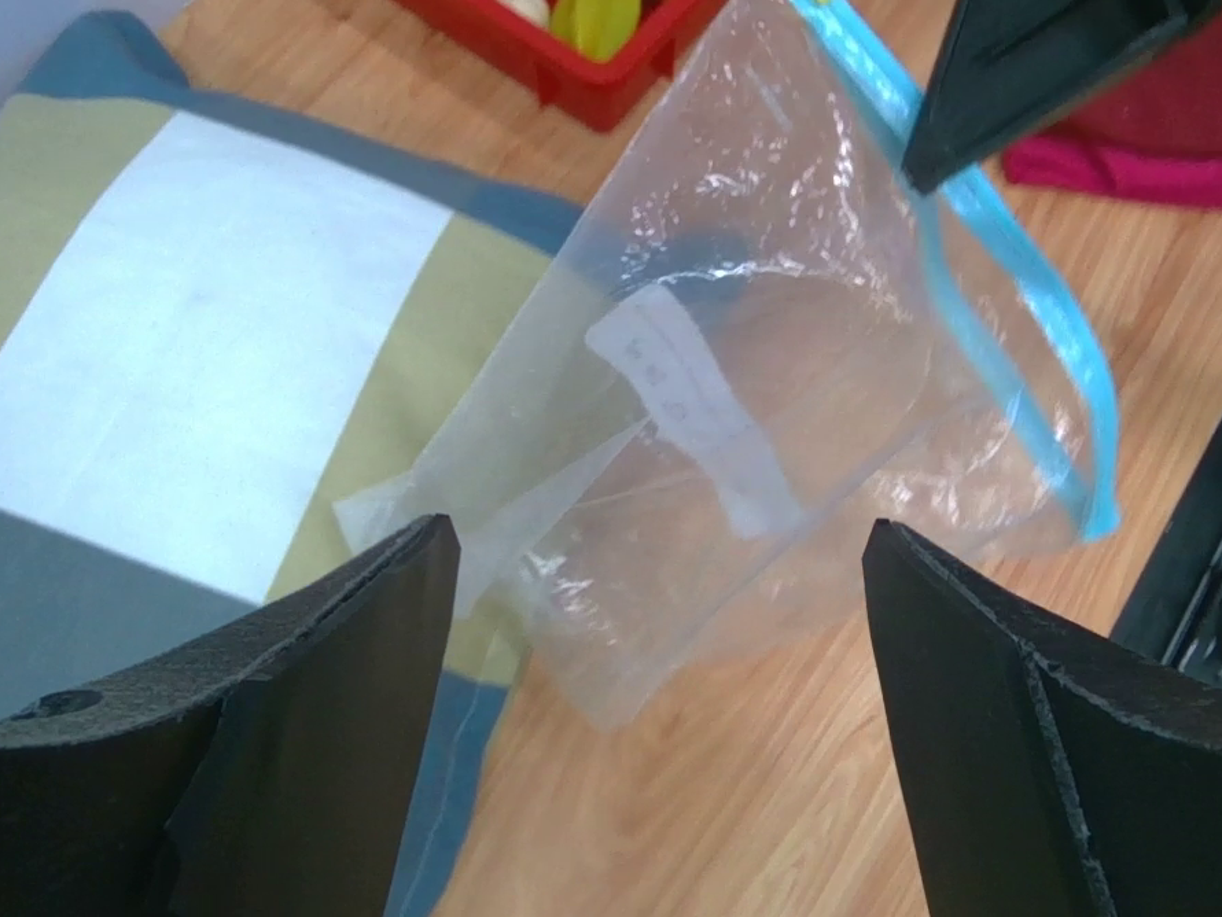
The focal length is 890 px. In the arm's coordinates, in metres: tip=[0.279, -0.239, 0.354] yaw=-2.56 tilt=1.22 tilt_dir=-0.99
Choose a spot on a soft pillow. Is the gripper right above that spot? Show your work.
Soft pillow: at (186, 342)
Spot straight below the gripper: (659, 687)
Error right in the image ≈ -0.195 m
Error up in the image ≈ 0.122 m
Image right, in the arm's axes = (cos(yaw), sin(yaw)) = (cos(-2.56), sin(-2.56)) = (-0.836, -0.549)
Image up, in the arm's axes = (-sin(yaw), cos(yaw)) = (0.549, -0.836)
Move = error right * image right + error up * image up = -0.195 * (-0.836, -0.549) + 0.122 * (0.549, -0.836) = (0.230, 0.005) m
New position = tip + move = (0.279, -0.239) + (0.230, 0.005) = (0.509, -0.234) m
Length of the move = sqrt(0.230^2 + 0.005^2) = 0.230 m
Lined up (within 0.02 m)? 0.230 >= 0.02, so no
